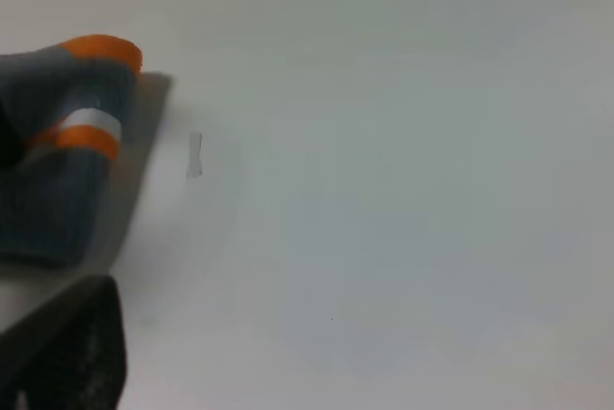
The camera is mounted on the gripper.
### The towel @ column 65, row 92: how far in front of the fingers, along the direction the hand points?
33.8 cm

### The gripper must shift which way to line up with the towel @ column 65, row 92, left or right?
left

